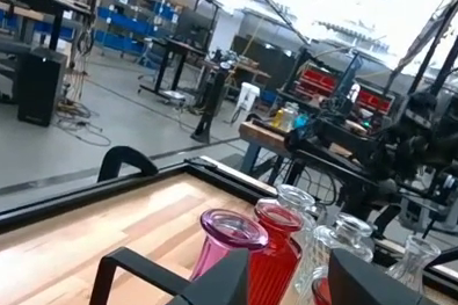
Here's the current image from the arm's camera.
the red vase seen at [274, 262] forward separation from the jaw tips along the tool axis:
124 mm
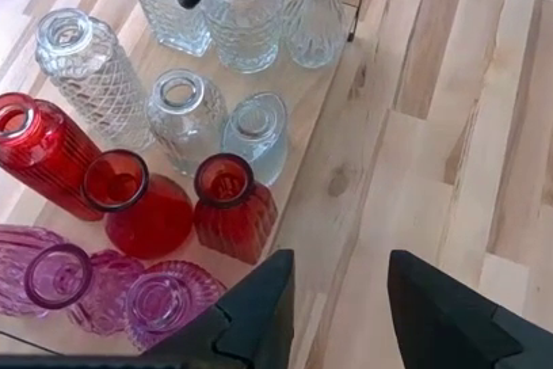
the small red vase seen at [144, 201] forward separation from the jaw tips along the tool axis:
177 mm
